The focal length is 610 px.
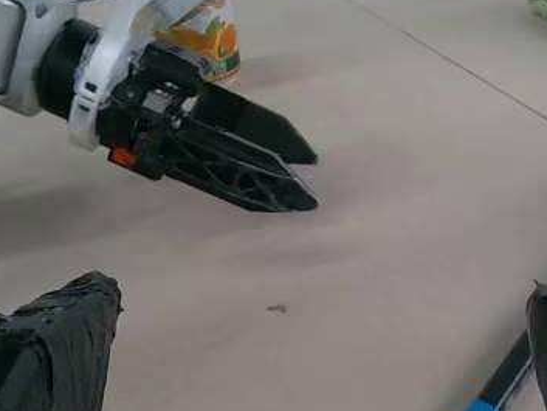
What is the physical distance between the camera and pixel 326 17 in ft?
1.830

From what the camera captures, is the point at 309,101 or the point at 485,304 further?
the point at 309,101

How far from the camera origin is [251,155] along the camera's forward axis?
0.274 meters

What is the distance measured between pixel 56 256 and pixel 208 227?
74mm

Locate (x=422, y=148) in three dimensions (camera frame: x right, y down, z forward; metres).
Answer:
(0.082, -0.031, 0.345)

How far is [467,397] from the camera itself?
0.205 meters

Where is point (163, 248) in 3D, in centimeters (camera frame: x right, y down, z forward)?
(-5.1, 2.0, 28.5)

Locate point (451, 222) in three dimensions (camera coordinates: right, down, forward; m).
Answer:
(0.082, 0.008, 0.285)

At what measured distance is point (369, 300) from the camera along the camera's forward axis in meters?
0.248

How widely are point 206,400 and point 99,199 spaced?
0.152 meters

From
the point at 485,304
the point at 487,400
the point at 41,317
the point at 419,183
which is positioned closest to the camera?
the point at 41,317

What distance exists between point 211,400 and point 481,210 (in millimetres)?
158

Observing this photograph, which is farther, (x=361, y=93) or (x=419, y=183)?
(x=361, y=93)

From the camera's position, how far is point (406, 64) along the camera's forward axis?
454 millimetres

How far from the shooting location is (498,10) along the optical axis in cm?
53.1

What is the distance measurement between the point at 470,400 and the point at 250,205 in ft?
0.433

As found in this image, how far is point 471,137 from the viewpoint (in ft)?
1.157

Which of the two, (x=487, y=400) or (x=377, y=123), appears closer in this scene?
(x=487, y=400)

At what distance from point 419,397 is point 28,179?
0.260 metres

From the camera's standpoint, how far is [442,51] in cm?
46.9

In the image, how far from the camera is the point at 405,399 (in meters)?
0.207

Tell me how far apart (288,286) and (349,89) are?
20.6 centimetres

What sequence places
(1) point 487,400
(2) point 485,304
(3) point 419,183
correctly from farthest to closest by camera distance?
(3) point 419,183, (2) point 485,304, (1) point 487,400
